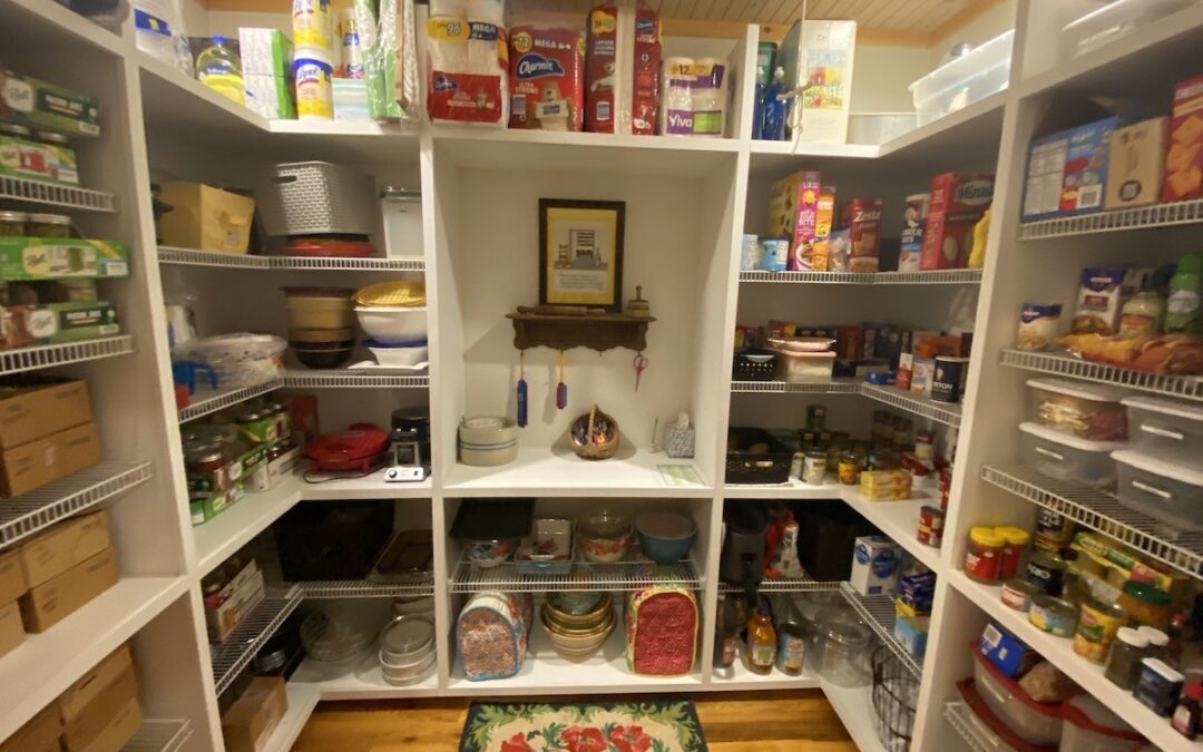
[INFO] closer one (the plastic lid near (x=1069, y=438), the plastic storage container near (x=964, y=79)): plastic lid
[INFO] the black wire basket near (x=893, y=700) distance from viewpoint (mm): 1446
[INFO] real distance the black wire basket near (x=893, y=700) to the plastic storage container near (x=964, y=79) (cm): 143.4
